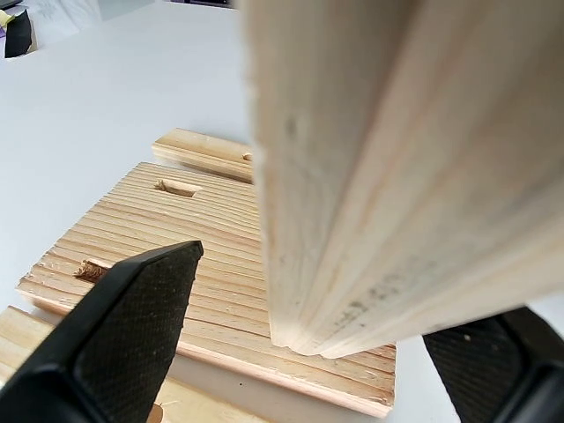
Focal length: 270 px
The depth at point (506, 330) is 5.0 cm.
The distance from the camera to the leg near (388, 158) comes out to 4.1 cm.
Of point (190, 275) and point (376, 80), the more remote from the camera is point (190, 275).
Relative to the camera, point (496, 33) sits at a depth of 3.0 cm.
